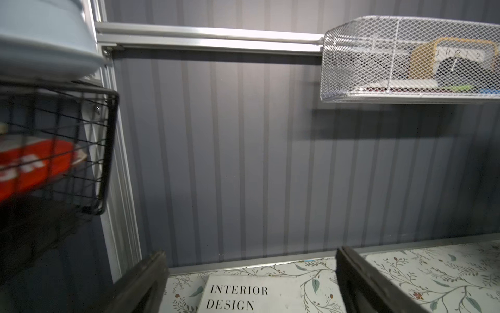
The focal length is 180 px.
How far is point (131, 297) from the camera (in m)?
0.068
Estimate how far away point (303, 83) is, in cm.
38.2
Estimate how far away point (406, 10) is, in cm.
37.7
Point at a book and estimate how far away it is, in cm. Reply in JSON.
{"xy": [249, 294], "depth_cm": 29.2}
